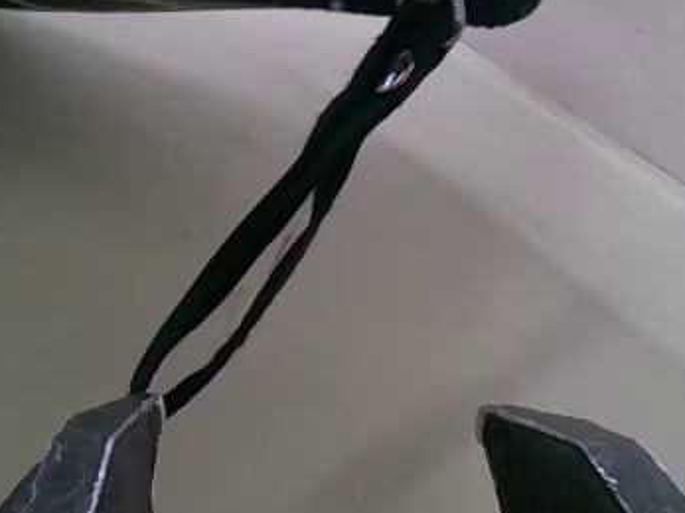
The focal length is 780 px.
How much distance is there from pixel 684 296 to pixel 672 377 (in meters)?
0.03

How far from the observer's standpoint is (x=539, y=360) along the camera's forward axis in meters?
0.16

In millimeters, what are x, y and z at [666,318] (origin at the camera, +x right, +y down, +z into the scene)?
(72, 14, 180)

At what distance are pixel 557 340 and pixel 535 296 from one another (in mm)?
12

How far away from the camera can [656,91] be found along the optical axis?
24.0cm

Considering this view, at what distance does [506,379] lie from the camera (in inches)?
6.18

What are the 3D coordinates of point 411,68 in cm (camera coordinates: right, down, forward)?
(1.0, -2.9, 12.7)

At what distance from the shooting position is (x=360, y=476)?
0.12m

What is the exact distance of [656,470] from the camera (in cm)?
7.6

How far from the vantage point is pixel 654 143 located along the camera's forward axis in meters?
0.22

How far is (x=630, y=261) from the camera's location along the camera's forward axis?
0.19 metres

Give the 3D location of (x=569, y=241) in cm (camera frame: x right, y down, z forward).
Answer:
(5.3, -0.3, 19.2)

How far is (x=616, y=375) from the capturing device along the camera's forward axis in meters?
0.17

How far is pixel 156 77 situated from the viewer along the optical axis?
0.20 metres
